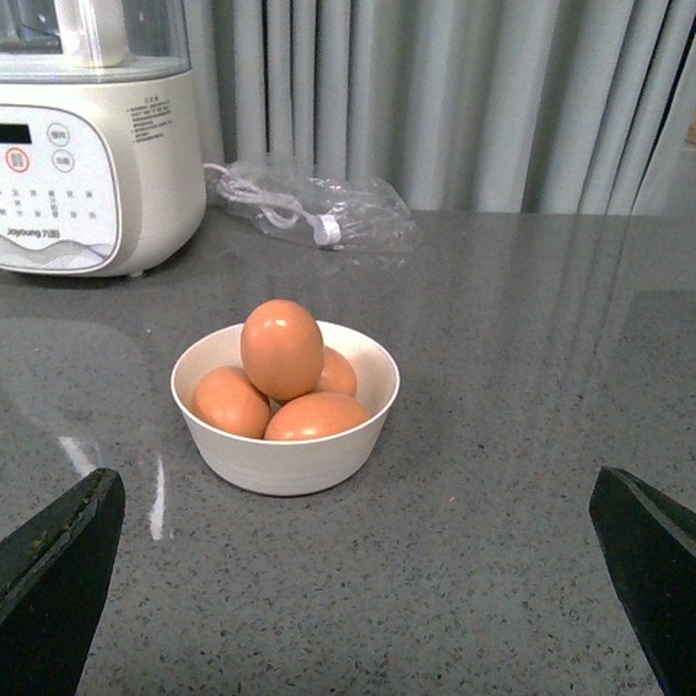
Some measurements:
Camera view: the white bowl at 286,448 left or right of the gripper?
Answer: left
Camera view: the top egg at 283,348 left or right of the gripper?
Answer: left
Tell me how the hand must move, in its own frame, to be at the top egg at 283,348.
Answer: left 1.6cm, down 6.6cm, forward 16.6cm
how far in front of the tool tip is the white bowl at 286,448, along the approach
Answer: 12.7cm
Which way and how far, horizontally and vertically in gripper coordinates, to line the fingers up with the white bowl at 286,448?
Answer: left 1.4cm, down 9.6cm
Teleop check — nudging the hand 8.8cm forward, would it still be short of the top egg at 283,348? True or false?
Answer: true
